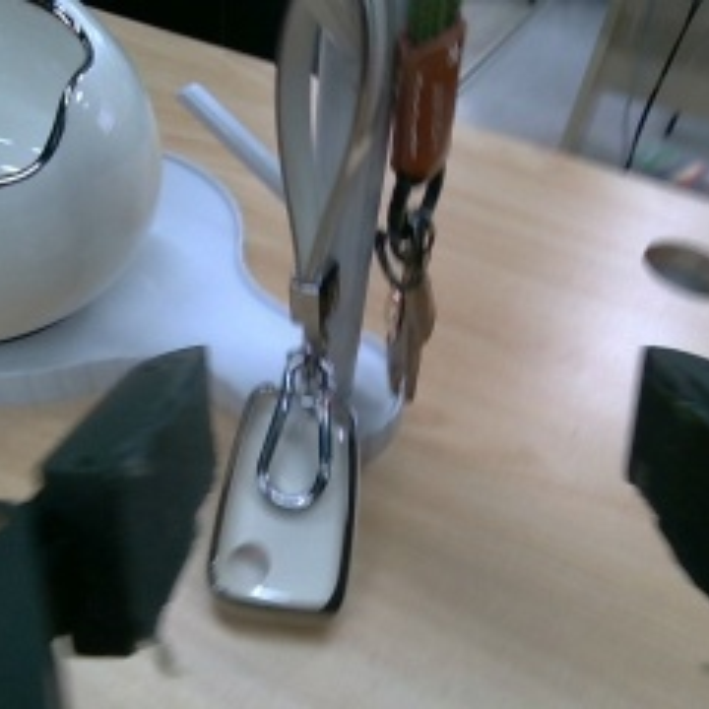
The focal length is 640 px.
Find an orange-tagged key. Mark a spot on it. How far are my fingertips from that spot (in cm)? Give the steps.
Where the fingertips would meet: pixel (421, 391), depth: about 11.2 cm
Orange-tagged key: pixel (429, 60), depth: about 14.1 cm
Ahead = object depth - fingertip depth = 14.1 - 11.2 = 2.9 cm
Right of the fingertips: about 0.4 cm
Down from the fingertips: about -7.1 cm
Total distance = sqrt(ahead^2 + right^2 + down^2) = sqrt(2.9^2 + 0.4^2 + (-7.1)^2) = 7.7 cm
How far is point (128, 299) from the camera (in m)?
0.252
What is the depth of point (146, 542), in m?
0.072
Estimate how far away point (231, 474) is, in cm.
19.0
